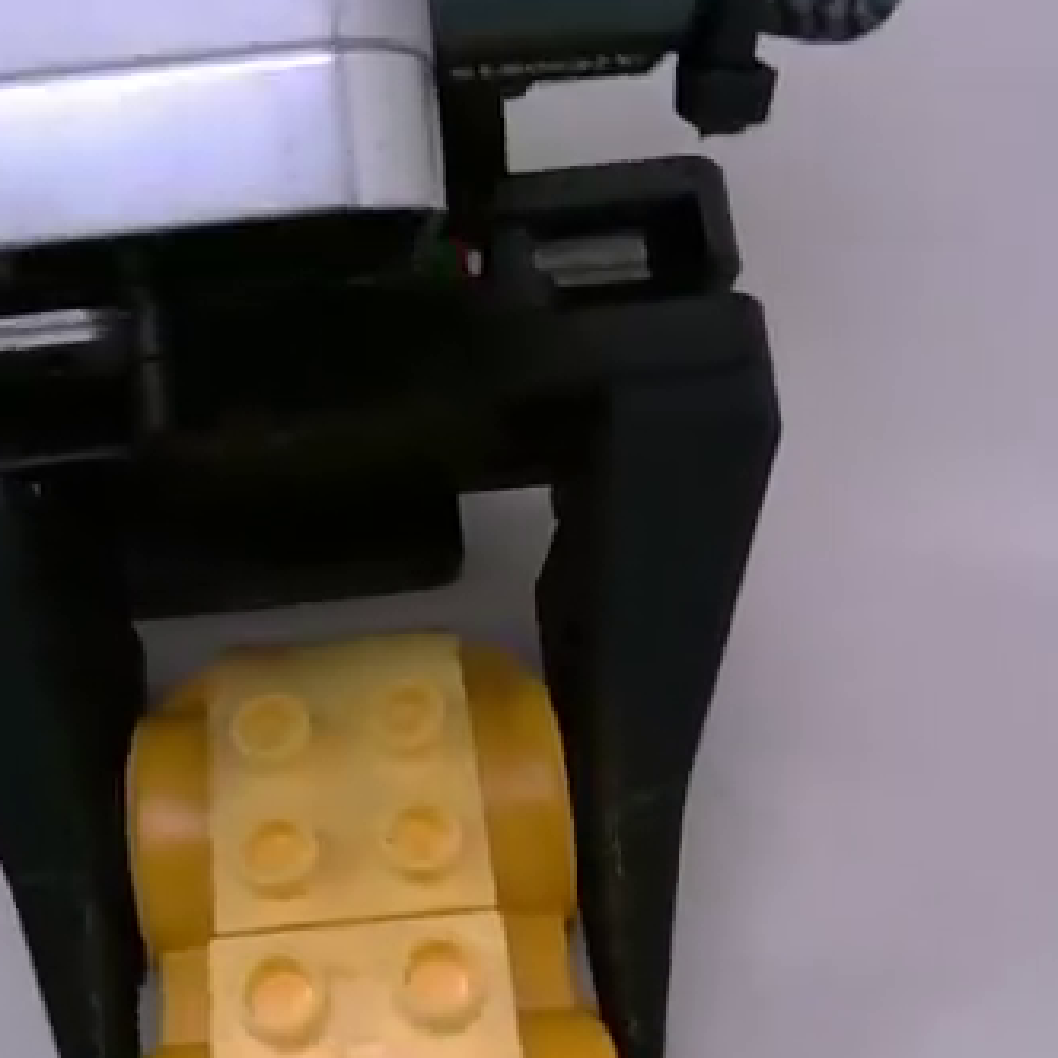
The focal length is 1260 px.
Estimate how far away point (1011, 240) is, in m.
0.246
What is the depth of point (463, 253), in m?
0.135
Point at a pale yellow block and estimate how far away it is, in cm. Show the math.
Position in the image: (348, 807)
Edge pixels: (210, 795), (477, 770)
Span in the image = √((477 - 210)² + (795 - 770)²) = 268 px
Physical span ≈ 3.0 cm
Distance = focal length · physical span / span in the image = 1260 · 3.0 / 268 = 14.1 cm
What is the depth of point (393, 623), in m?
0.205
